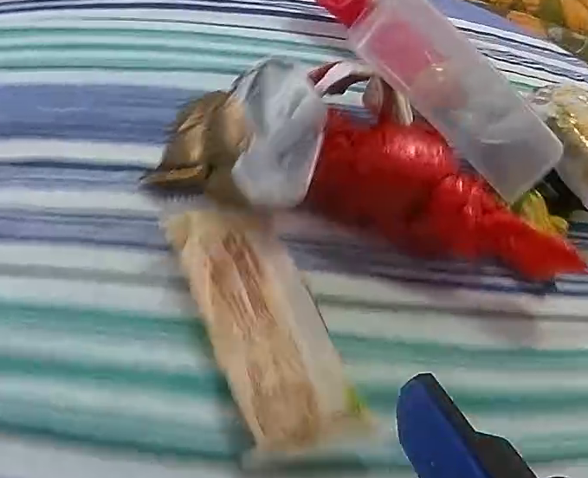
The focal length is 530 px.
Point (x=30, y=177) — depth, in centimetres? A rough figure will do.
20 cm
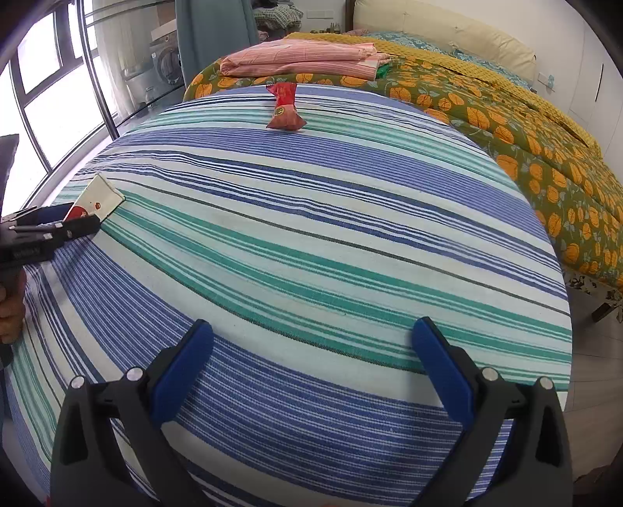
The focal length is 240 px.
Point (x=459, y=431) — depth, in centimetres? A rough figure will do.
8 cm
